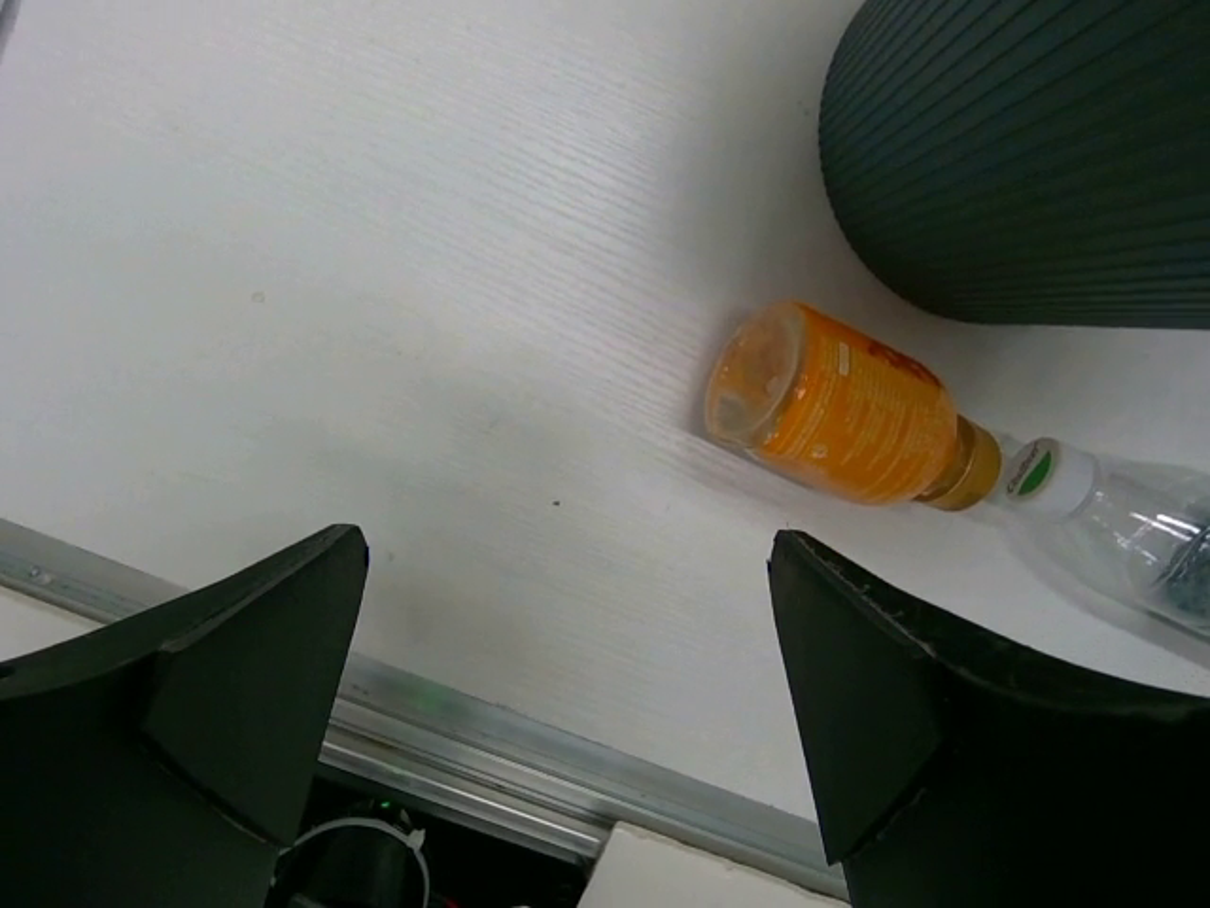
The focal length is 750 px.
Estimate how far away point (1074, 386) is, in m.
0.34
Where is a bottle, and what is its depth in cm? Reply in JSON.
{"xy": [838, 411], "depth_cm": 25.8}
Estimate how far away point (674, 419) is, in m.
0.33
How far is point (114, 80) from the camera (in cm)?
29.1
